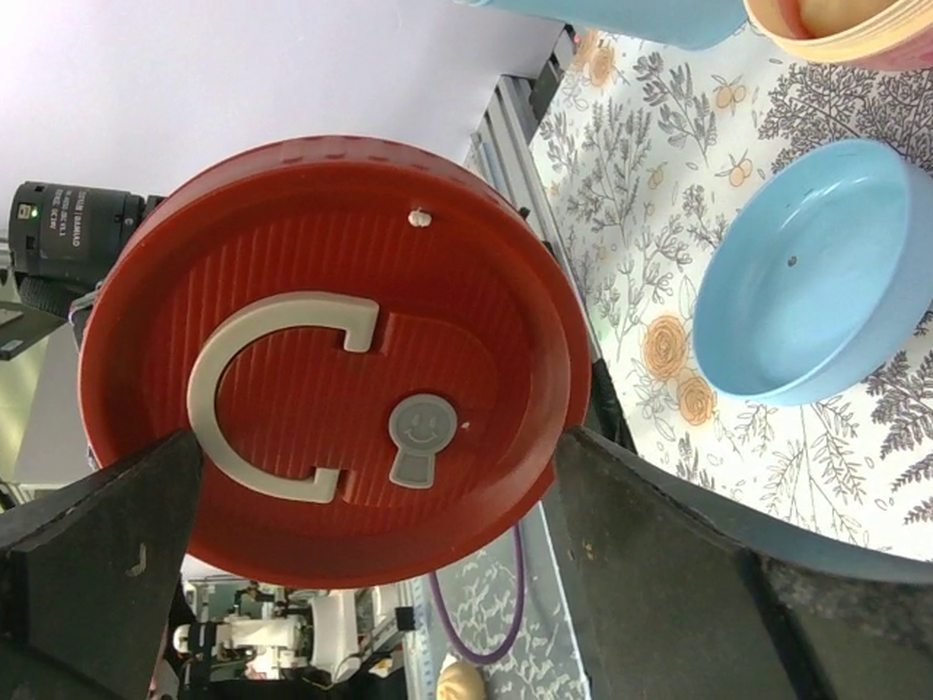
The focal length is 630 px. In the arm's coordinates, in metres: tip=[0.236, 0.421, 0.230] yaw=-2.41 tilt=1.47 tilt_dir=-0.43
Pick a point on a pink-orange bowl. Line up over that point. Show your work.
Pink-orange bowl: pixel (927, 32)
Going straight down, the gripper lands at: (378, 434)
Error right in the picture ~ 0.026 m
Error up in the picture ~ 0.135 m
Picture right, in the arm's axes = (cos(yaw), sin(yaw)) = (cos(-2.41), sin(-2.41)) = (-0.744, -0.668)
Picture up, in the arm's axes = (-sin(yaw), cos(yaw)) = (0.668, -0.744)
Move = error right * picture right + error up * picture up = 0.026 * (-0.744, -0.668) + 0.135 * (0.668, -0.744) = (0.071, -0.118) m
Goal = tip + move = (0.236, 0.421) + (0.071, -0.118) = (0.307, 0.303) m
Distance to move = sqrt(0.071**2 + (-0.118)**2) = 0.138 m
Lined up before the move (within 0.02 m)? 0.138 >= 0.02, so no
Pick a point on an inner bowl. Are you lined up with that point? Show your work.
Inner bowl: pixel (815, 251)
Going straight down, the gripper lands at: (378, 434)
Error right in the picture ~ -0.053 m, ignoring height (the point only appears right of the landing spot because of the viewpoint)
Error up in the picture ~ 0.098 m
Picture right, in the arm's axes = (cos(yaw), sin(yaw)) = (cos(-2.41), sin(-2.41)) = (-0.744, -0.668)
Picture up, in the arm's axes = (-sin(yaw), cos(yaw)) = (0.668, -0.744)
Move = error right * picture right + error up * picture up = -0.053 * (-0.744, -0.668) + 0.098 * (0.668, -0.744) = (0.105, -0.038) m
Goal = tip + move = (0.236, 0.421) + (0.105, -0.038) = (0.341, 0.383) m
Distance to move = sqrt(0.105**2 + (-0.038)**2) = 0.112 m
Lined up (within 0.02 m)? 0.112 >= 0.02, so no
